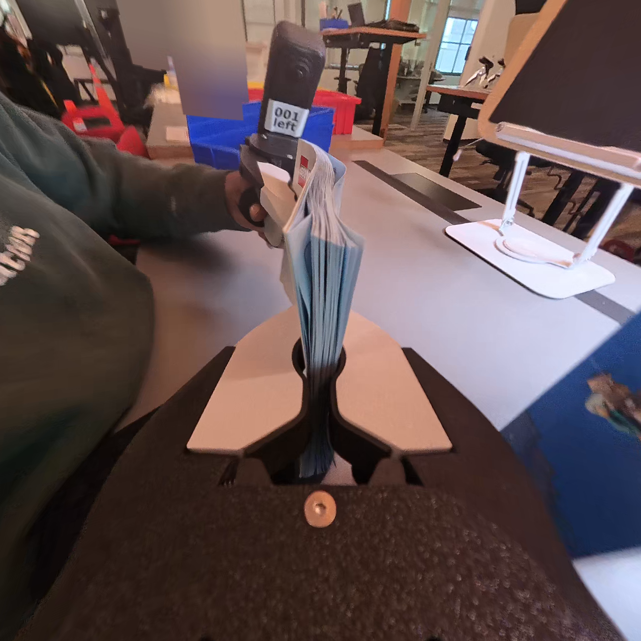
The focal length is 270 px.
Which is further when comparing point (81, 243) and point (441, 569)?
point (81, 243)

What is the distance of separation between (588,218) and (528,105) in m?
1.761

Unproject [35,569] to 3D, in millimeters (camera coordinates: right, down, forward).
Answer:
(-157, 137, 148)

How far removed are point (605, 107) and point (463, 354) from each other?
1.063ft

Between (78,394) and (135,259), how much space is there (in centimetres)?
27.2

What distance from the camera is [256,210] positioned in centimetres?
26.4

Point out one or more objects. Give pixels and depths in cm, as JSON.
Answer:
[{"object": "booklet", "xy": [323, 270], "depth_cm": 7.5}, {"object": "white stand", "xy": [530, 256], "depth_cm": 43.6}]

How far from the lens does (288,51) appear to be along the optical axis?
0.217m

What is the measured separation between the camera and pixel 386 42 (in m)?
2.709

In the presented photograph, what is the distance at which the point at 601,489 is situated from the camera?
0.135m

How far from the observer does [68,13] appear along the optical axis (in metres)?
2.950

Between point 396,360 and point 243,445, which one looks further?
point 396,360

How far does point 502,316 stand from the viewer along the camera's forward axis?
1.115ft

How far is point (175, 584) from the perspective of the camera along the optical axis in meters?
0.041

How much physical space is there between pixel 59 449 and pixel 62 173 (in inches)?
12.67

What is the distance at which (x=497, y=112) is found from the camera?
41.2 cm

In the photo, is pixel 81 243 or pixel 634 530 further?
pixel 81 243

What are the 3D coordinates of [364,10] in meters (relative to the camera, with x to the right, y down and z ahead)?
(0.734, -5.220, 4.529)
